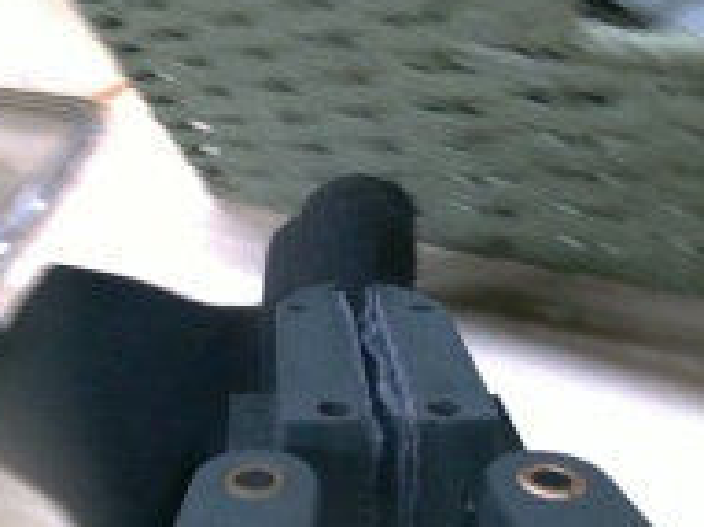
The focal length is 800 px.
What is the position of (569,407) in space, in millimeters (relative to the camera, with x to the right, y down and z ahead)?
(49, 33, 186)

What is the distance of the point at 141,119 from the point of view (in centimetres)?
34.1

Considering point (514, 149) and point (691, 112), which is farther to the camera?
point (514, 149)

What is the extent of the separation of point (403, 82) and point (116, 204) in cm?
16.4

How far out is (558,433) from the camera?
18.2 cm

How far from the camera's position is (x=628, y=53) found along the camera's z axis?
147mm

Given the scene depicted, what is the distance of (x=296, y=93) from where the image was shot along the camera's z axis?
208mm

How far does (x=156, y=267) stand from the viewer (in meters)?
0.275

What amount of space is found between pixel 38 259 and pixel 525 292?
194 millimetres

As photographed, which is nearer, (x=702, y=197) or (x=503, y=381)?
(x=702, y=197)

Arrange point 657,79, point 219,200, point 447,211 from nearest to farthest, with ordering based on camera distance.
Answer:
point 657,79
point 447,211
point 219,200

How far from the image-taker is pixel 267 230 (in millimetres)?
264

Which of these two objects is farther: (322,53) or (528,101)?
(322,53)

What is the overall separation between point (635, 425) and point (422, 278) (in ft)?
0.234

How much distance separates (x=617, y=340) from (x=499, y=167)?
4.9 centimetres

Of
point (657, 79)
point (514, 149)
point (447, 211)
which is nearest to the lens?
point (657, 79)

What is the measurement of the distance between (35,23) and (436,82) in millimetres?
225

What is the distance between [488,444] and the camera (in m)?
0.079

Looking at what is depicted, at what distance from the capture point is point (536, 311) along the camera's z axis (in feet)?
0.671

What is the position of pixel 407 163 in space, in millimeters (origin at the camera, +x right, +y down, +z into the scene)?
(14, -25, 207)

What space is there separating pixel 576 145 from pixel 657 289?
4.5cm

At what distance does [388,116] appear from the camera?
196 mm

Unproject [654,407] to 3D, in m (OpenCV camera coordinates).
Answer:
(0.065, 0.031, 0.178)
